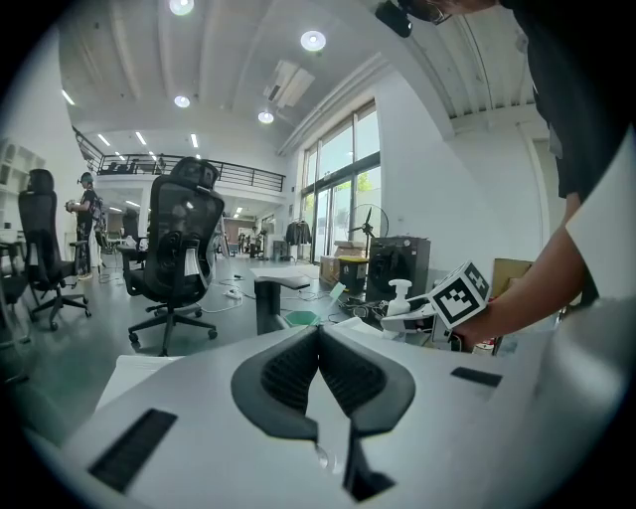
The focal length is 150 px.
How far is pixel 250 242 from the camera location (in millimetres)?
6306

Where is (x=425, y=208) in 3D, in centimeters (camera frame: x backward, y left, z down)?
(-200.5, -168.8, -71.8)

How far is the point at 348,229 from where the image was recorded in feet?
12.377

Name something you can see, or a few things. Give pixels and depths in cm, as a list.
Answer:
- bottle (399,296): 30.3 cm

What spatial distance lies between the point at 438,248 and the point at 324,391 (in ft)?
8.022

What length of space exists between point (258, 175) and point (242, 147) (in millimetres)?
1311

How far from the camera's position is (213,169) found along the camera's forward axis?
75.5cm

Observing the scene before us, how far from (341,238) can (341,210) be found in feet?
2.540

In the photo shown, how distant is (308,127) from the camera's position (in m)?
4.486

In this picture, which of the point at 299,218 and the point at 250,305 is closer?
the point at 250,305

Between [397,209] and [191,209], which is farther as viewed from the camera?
[397,209]

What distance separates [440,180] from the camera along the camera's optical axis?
176.3 centimetres

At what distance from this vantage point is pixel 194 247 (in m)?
0.759

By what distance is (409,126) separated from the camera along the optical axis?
6.549 feet

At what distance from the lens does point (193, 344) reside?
2.572ft

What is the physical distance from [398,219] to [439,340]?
103.69 inches

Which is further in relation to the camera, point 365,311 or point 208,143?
point 208,143

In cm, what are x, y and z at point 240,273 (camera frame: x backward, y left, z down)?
(-311.5, 169.7, 43.8)
